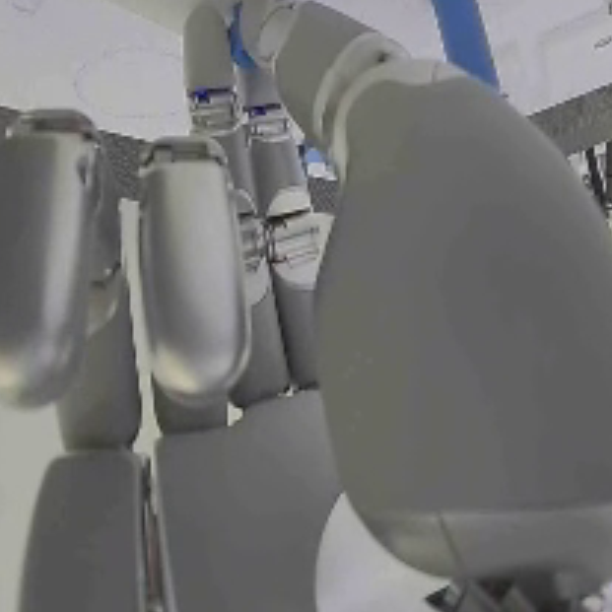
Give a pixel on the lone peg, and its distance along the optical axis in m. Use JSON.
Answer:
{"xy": [465, 25], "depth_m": 0.110}

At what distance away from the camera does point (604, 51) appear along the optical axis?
0.628 feet

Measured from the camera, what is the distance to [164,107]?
200 mm

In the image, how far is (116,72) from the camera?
16.1 centimetres

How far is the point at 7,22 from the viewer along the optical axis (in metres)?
0.11

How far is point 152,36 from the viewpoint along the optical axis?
14.2 centimetres

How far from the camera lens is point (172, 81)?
0.581 ft

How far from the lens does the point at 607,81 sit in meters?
0.25

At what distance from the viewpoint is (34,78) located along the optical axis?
0.498 feet
